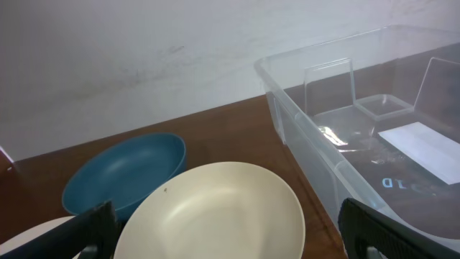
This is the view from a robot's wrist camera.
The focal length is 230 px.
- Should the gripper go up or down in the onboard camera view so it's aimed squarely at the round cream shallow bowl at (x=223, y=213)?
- down
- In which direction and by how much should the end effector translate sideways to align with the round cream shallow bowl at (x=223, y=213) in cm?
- 1.0 cm left
